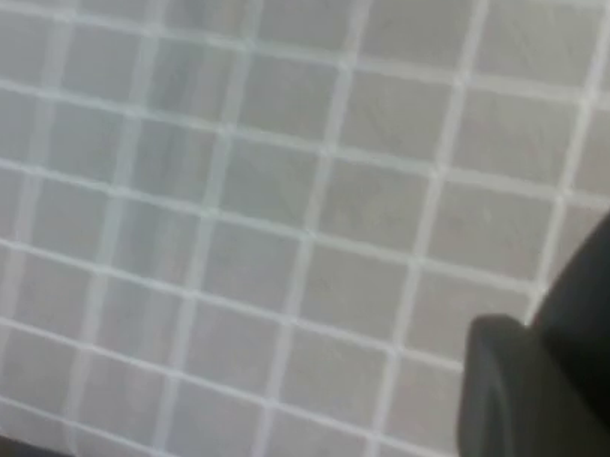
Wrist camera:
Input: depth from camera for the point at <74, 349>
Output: 437 mm
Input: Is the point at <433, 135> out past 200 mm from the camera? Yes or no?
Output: Yes
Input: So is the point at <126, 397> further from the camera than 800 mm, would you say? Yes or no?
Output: No
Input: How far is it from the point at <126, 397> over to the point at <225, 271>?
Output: 80 mm
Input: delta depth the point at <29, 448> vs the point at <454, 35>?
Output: 86 mm
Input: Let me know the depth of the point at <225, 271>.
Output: 413 mm
